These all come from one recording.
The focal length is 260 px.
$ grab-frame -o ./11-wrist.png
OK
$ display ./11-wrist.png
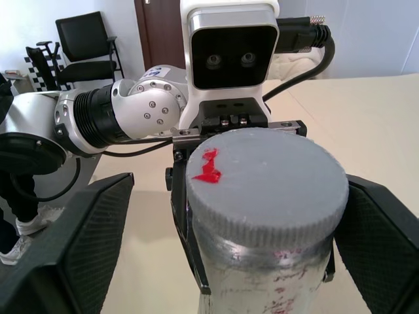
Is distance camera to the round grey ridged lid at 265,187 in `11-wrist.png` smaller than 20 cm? Yes
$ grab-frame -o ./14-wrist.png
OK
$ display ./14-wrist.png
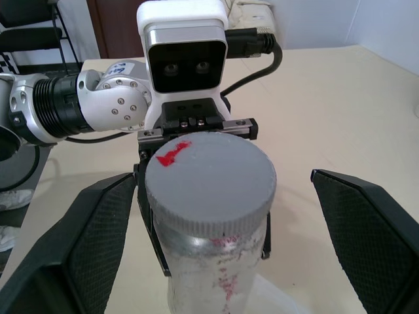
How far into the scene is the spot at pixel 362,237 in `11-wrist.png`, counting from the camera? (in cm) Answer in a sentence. The spot at pixel 362,237 in `11-wrist.png` is at a depth of 7.3 cm.
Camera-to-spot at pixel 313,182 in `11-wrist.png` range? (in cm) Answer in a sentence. The range from the camera to the spot at pixel 313,182 in `11-wrist.png` is 7.4 cm.
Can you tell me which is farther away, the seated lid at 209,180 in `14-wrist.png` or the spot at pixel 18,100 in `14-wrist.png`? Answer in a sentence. Of the two, the seated lid at 209,180 in `14-wrist.png` and the spot at pixel 18,100 in `14-wrist.png`, the farther is the spot at pixel 18,100 in `14-wrist.png`.
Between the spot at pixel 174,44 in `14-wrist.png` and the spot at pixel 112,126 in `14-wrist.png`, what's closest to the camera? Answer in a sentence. In the comparison between the spot at pixel 174,44 in `14-wrist.png` and the spot at pixel 112,126 in `14-wrist.png`, the closer to the camera is the spot at pixel 174,44 in `14-wrist.png`.
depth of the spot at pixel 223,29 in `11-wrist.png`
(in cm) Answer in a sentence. The spot at pixel 223,29 in `11-wrist.png` appears at a camera distance of 11.3 cm.
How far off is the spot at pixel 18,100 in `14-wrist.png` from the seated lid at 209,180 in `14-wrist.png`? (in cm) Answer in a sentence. The actual distance between the seated lid at 209,180 in `14-wrist.png` and the spot at pixel 18,100 in `14-wrist.png` is close to 20.7 cm.
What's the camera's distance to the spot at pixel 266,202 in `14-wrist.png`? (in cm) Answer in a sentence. The range from the camera to the spot at pixel 266,202 in `14-wrist.png` is 8.0 cm.
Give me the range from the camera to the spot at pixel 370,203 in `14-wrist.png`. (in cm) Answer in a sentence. The scene depth at the spot at pixel 370,203 in `14-wrist.png` is 7.0 cm.
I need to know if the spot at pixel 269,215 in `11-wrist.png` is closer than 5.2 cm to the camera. No
